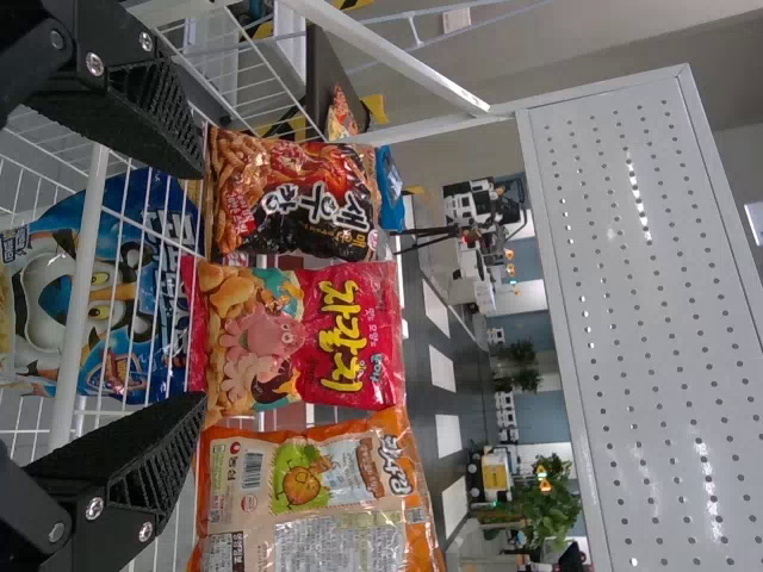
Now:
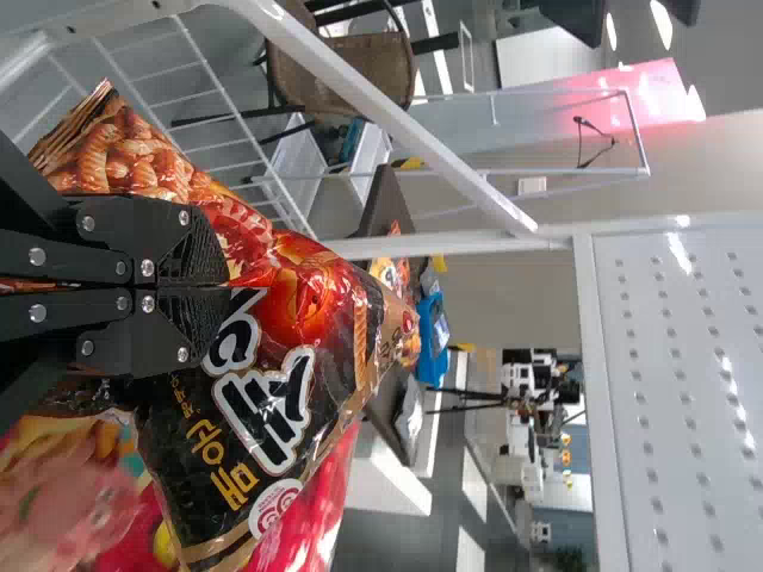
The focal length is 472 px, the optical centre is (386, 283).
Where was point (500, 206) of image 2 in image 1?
[464, 99]
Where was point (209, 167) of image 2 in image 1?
hidden
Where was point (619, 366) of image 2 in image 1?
[552, 201]
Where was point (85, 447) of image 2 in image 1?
[258, 307]
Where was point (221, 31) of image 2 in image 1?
out of view
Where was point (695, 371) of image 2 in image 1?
[594, 192]
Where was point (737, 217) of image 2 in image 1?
[619, 82]
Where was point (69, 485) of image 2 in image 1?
[261, 327]
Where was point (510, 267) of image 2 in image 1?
[446, 108]
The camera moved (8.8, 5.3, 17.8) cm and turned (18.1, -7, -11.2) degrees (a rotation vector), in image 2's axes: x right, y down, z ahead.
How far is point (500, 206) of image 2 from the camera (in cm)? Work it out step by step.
Match in image 1: (464, 99)
Lens distortion: small
Corrected for the turn = (464, 99) rotated by (-18.1, 7, 11.2) degrees = (537, 276)
Parallax in y = 276 - 206 = 70 px
Pixels from centre = 276 - 283 = -7 px
Depth = (focal length * move down - pixels from centre * move ahead) / parallax = (472 * 5.3 - (-7) * 17.8) / 70 = (2501.6 - (-124.6)) / 70 = 2626.2 / 70 = 37.5 cm
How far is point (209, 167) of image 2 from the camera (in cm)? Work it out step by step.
Match in image 1: hidden, so can't triangulate
Depth: about 185.3 cm
